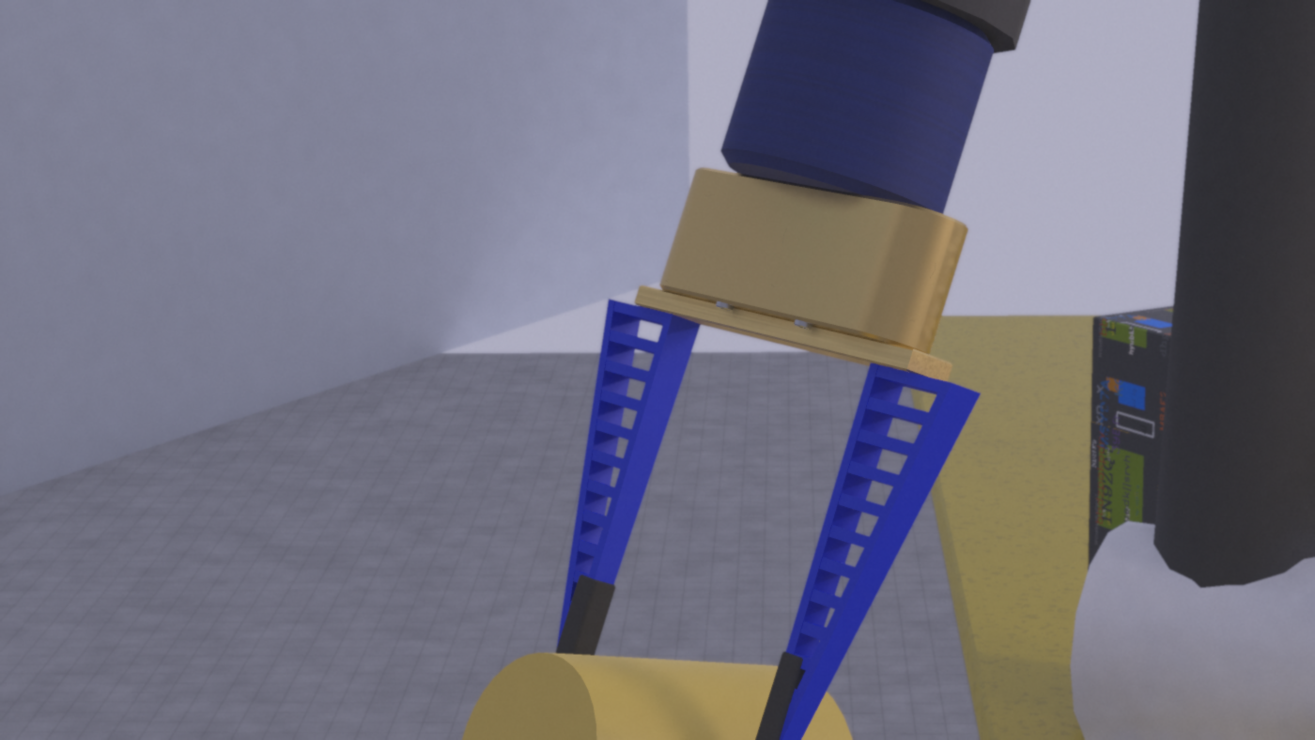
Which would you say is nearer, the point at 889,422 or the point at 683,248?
the point at 889,422

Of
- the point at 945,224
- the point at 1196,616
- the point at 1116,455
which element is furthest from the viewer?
the point at 1116,455

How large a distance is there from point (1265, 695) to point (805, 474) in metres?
3.484

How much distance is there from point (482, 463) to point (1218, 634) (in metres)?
3.612

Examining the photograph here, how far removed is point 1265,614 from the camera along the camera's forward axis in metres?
1.143

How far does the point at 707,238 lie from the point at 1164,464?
1.432ft

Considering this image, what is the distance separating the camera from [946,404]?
72.4cm

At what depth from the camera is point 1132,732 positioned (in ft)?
3.877

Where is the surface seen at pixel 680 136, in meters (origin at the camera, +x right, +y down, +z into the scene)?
(0.051, -0.518, 6.334)

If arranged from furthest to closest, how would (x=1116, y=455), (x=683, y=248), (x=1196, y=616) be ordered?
(x=1116, y=455) > (x=1196, y=616) > (x=683, y=248)

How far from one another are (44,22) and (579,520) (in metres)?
3.881

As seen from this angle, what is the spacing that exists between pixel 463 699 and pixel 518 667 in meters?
2.807

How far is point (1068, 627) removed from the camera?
1.554m

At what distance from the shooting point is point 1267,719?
114.1cm

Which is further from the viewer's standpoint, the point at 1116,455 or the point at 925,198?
the point at 1116,455

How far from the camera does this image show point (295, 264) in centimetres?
516.5

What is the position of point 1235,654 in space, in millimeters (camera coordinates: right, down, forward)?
(232, 114, 1144)

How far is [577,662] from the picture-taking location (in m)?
0.753

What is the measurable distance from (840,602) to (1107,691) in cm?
46.7

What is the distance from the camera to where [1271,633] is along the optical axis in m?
1.139

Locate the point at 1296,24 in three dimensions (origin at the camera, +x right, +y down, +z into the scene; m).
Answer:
(0.255, -0.138, 1.138)

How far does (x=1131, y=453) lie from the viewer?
1368 millimetres
